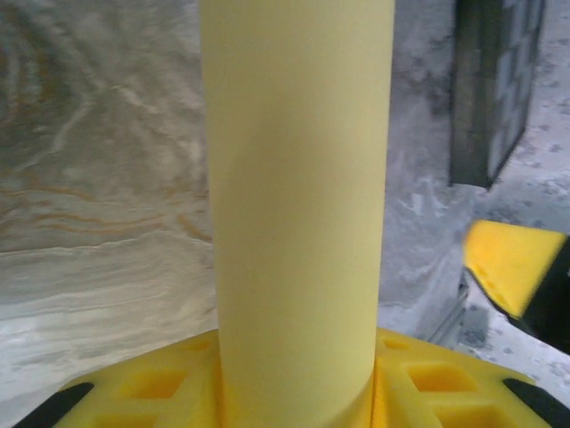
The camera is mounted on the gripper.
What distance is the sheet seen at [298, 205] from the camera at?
5.7 cm.

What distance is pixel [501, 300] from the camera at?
21.0 cm.

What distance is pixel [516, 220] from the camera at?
53.7 cm.

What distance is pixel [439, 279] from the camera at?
46.0 cm.

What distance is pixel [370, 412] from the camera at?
7.4 cm.

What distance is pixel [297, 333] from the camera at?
6.1 cm.

